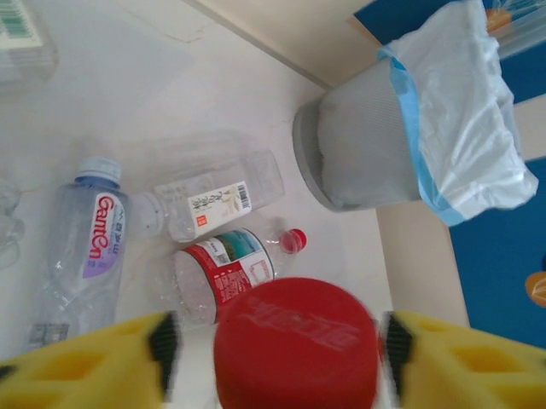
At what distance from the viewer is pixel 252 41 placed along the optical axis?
0.556m

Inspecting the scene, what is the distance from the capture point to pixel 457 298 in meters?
0.659

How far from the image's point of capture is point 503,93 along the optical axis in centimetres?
54.5

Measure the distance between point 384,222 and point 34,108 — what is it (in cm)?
68.1

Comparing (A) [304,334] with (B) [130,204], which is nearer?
(A) [304,334]

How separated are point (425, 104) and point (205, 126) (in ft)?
0.866

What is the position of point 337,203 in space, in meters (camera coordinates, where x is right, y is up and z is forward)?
(0.111, 0.001, 0.583)

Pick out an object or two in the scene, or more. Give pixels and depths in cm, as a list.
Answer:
- red cap [293,341]: 8.6 cm
- white-labelled bottle [213,197]: 33.6 cm

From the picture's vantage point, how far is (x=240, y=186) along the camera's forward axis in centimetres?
36.6

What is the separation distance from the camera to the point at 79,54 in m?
0.315

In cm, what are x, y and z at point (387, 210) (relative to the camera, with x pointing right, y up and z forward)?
(26.2, -1.4, 76.7)

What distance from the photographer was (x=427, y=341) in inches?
2.81

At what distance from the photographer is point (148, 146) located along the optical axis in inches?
13.73

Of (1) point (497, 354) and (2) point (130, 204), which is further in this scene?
(2) point (130, 204)

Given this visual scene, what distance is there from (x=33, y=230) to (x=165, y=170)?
136 mm

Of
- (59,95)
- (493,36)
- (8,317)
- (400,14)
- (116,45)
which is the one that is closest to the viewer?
(8,317)

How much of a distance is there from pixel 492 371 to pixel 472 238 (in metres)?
0.677

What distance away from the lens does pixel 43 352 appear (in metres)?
0.068
